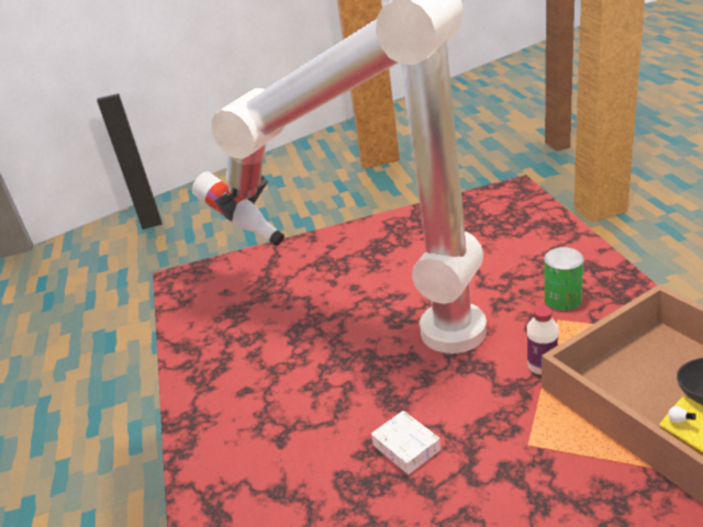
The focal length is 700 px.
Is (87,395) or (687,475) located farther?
(87,395)

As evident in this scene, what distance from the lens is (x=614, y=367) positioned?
126.0 centimetres

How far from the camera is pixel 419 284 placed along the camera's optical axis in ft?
4.296

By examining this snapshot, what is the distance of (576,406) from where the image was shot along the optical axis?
1182 millimetres

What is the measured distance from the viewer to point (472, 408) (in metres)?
1.232

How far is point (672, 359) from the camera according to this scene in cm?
125.6

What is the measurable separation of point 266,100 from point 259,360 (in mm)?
515

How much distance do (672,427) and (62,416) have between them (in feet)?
7.033

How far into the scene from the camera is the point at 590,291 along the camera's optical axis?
145.8 centimetres

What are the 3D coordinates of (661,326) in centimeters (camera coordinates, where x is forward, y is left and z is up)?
(133.1, -58.6, -11.9)

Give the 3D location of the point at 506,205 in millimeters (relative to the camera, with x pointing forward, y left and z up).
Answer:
(1796, -396, 147)

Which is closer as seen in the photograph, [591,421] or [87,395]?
[591,421]

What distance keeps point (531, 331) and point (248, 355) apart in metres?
0.568

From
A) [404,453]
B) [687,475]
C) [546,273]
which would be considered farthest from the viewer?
[546,273]

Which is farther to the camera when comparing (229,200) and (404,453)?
(229,200)

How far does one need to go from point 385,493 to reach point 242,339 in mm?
515

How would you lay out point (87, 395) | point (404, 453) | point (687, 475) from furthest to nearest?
point (87, 395)
point (404, 453)
point (687, 475)

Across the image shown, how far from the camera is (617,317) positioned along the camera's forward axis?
1268mm

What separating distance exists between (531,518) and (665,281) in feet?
6.332

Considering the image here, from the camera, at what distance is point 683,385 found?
3.694 ft

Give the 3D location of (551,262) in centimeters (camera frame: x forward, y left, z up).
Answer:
(137.2, -39.0, 0.1)

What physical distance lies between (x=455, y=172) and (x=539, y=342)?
0.332 metres

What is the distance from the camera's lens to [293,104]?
1235 mm
